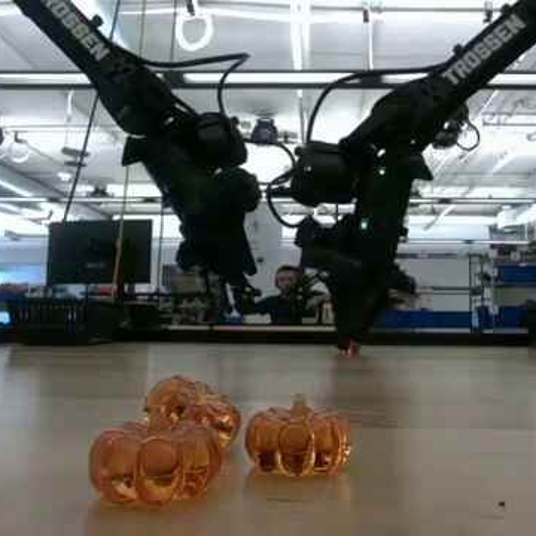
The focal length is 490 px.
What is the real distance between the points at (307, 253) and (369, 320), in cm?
12.3
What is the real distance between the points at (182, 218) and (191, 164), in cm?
6.7
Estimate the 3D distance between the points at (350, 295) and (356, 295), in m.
0.009
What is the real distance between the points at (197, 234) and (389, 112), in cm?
26.5
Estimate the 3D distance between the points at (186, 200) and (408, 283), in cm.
27.7
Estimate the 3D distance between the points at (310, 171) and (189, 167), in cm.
14.7
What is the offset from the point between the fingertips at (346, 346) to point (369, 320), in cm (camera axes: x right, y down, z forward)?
2.7, -2.8, 0.3
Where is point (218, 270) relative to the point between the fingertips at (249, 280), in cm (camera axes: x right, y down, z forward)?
-4.0, -1.2, 1.5
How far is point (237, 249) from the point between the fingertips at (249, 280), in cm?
4.5
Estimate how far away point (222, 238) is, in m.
0.543
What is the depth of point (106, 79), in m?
0.544
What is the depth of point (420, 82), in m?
0.514
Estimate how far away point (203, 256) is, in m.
0.595
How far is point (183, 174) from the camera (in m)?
0.570
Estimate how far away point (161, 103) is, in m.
0.564
